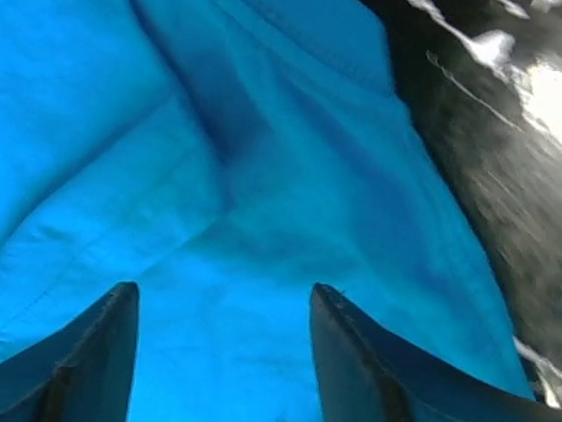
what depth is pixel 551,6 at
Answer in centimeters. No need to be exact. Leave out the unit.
13
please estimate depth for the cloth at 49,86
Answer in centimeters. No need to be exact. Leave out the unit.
16
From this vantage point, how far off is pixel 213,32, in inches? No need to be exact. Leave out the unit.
6
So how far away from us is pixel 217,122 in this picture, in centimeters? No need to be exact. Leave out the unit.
16
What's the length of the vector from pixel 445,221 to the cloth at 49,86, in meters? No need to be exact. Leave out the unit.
0.12
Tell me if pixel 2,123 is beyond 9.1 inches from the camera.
Nope.
